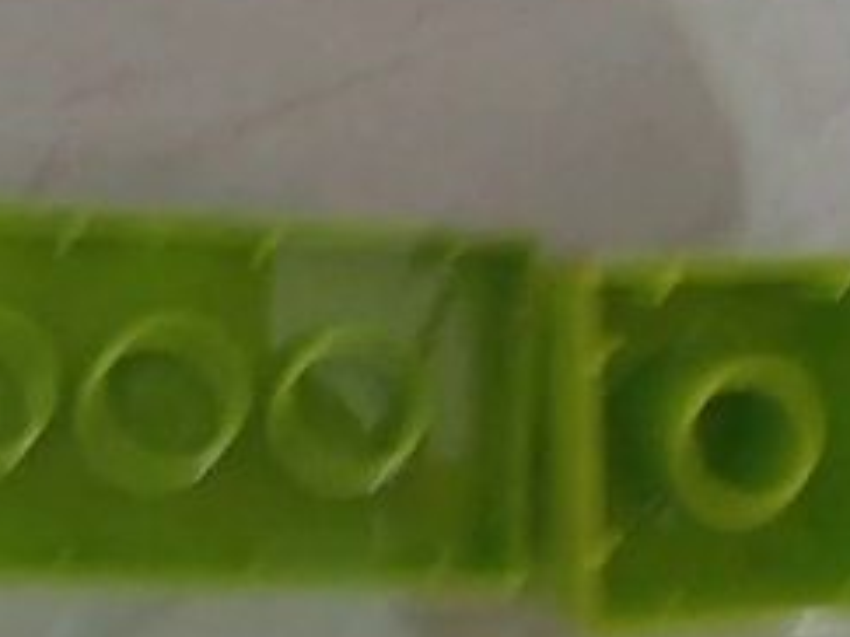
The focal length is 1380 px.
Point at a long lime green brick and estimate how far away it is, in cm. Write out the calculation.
Location: (12, 393)
Endpoints: (146, 578), (155, 214)
Size in pixels = sqrt((155 - 146)^2 + (578 - 214)^2) = 364 px
True size: about 3.1 cm
Depth = focal length * true size / size in pixels = 1380 * 3.1 / 364 = 11.8 cm
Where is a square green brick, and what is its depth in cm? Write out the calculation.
Location: (732, 428)
Endpoints: (732, 259), (737, 619)
Size in pixels = sqrt((737 - 732)^2 + (619 - 259)^2) = 360 px
True size: about 3.0 cm
Depth = focal length * true size / size in pixels = 1380 * 3.0 / 360 = 11.5 cm
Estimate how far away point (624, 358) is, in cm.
11.6
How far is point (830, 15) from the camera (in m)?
0.136
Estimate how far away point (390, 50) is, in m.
0.128
